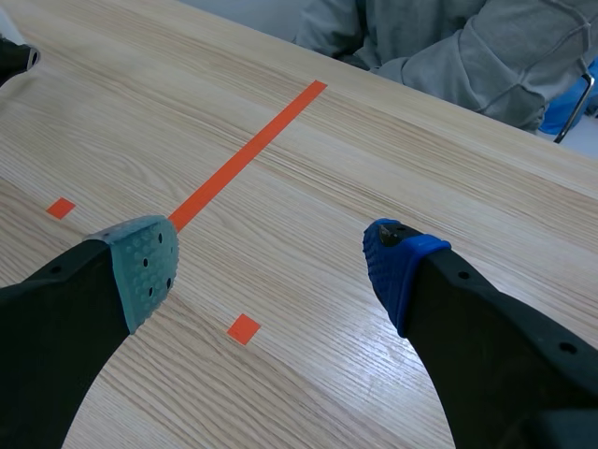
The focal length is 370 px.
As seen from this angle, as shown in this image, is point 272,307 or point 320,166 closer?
point 272,307

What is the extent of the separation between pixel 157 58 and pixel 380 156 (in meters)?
0.34

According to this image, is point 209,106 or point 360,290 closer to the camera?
point 360,290

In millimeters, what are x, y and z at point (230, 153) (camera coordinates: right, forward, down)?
(-83, 408, -77)

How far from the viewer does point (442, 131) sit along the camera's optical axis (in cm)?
45.4

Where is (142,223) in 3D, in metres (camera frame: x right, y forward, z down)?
(-0.051, 0.114, 0.000)

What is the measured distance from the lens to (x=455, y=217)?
37.5cm

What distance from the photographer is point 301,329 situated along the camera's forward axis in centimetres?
29.6

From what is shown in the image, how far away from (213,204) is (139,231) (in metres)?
0.26

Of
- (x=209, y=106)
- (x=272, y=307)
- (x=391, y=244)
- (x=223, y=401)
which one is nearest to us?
(x=391, y=244)

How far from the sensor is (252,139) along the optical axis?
16.67 inches

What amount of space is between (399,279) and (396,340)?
0.678ft

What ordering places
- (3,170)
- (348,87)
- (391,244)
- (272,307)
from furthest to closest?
1. (348,87)
2. (3,170)
3. (272,307)
4. (391,244)

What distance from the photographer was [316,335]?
0.29 meters

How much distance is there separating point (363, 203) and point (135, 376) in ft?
0.83

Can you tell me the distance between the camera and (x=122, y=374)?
0.876 feet

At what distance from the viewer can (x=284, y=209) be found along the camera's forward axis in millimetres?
367

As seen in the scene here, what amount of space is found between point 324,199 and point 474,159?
192 mm

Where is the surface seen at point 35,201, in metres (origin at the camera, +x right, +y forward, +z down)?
(-0.264, 0.353, -0.021)

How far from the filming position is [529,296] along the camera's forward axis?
326mm

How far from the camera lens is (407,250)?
10.5 centimetres

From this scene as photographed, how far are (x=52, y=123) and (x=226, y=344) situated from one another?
0.34 metres
